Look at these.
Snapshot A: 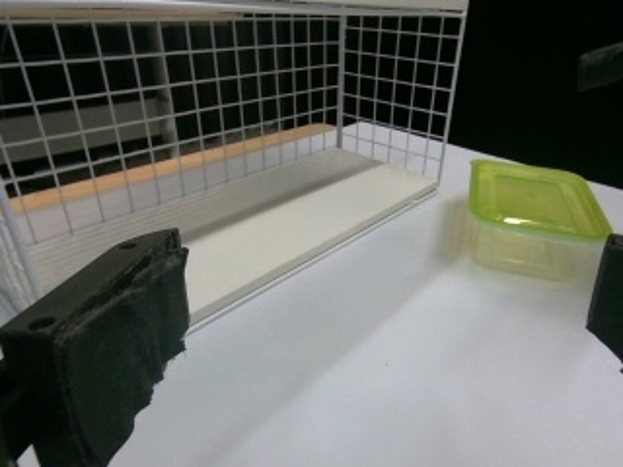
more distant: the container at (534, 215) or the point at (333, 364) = container at (534, 215)
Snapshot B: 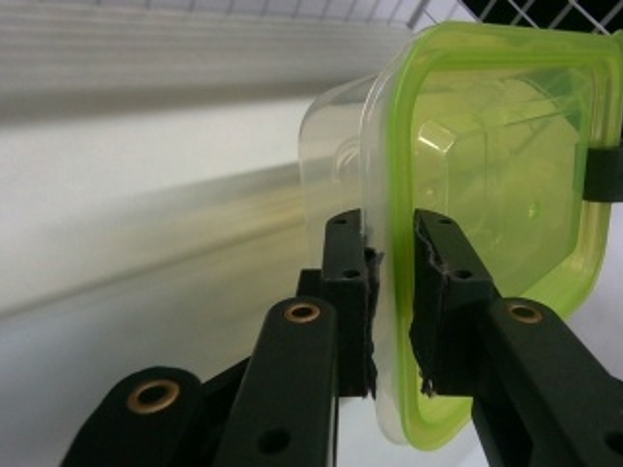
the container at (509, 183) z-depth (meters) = 0.181
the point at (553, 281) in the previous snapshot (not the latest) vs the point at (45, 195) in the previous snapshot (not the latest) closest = point at (553, 281) in the previous snapshot (not the latest)
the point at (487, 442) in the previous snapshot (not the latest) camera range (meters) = 0.209
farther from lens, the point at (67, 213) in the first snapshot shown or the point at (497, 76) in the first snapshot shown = point at (497, 76) in the first snapshot shown
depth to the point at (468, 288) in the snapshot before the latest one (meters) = 0.322
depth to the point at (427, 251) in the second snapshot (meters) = 0.089
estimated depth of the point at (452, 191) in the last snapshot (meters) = 0.170
